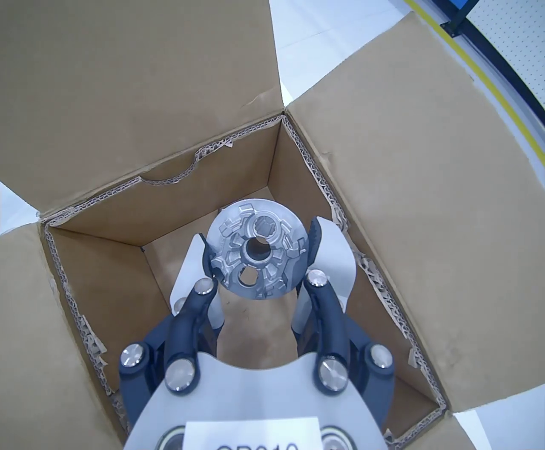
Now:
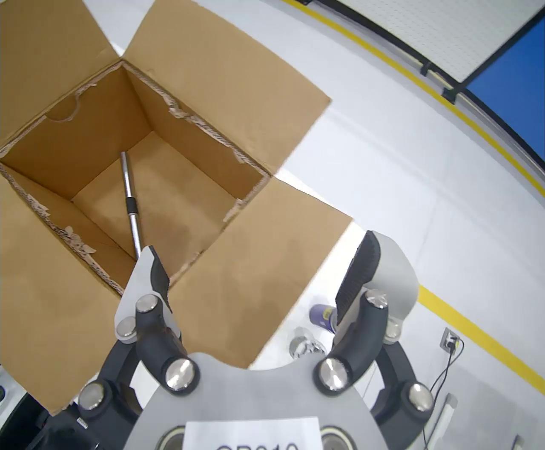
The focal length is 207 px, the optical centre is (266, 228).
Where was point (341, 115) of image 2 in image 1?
hidden
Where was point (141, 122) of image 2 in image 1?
[259, 178]
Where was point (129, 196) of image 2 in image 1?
hidden
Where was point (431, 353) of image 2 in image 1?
out of view
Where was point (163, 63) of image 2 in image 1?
[347, 145]
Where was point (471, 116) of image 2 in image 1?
out of view
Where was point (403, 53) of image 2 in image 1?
[543, 131]
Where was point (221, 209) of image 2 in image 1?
hidden
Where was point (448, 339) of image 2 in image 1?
out of view
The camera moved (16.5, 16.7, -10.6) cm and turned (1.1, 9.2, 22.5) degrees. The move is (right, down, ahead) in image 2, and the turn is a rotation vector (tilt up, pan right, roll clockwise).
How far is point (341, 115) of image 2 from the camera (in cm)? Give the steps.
In image 1: hidden, so can't triangulate
Estimated depth ≈ 133.0 cm
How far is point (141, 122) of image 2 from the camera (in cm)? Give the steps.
In image 1: (259, 178)
Lens distortion: too large to triangulate
Estimated depth ≈ 39.7 cm
